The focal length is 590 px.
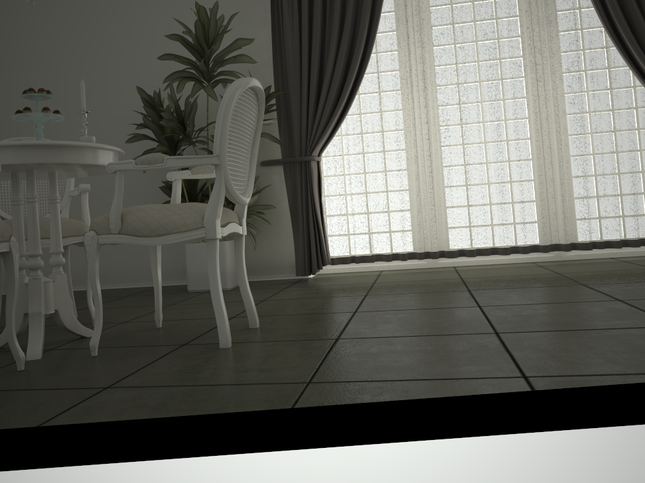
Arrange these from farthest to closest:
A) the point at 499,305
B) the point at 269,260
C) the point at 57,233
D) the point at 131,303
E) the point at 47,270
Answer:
the point at 47,270 → the point at 269,260 → the point at 131,303 → the point at 499,305 → the point at 57,233

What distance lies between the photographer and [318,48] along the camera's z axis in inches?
174

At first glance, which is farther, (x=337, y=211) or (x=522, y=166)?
(x=337, y=211)

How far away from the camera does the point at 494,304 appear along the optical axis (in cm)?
281

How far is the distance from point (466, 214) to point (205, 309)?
7.05 feet

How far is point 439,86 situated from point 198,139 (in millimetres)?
2024

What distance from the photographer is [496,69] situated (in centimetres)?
436

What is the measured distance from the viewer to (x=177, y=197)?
275 centimetres

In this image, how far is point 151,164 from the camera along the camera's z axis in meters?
2.18

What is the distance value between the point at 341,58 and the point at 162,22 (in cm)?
167

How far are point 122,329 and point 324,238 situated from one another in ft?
6.38

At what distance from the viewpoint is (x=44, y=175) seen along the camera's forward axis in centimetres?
265

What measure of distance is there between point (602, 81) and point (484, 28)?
0.95 meters

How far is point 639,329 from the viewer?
2.06 metres

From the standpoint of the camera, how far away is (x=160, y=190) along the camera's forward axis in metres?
4.95

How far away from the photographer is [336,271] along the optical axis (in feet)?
16.3

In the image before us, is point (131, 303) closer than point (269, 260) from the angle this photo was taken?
Yes

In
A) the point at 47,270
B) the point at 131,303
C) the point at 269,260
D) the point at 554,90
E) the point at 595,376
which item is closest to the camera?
the point at 595,376

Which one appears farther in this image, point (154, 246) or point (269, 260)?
point (269, 260)

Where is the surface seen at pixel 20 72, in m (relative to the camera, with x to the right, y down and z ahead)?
(-2.70, -1.51, 5.12)

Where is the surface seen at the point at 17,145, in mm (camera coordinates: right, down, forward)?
(-1131, -356, 2150)

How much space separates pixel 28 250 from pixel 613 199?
3.83 metres

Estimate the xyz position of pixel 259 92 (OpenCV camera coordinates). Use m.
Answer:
(-0.27, -0.63, 2.45)
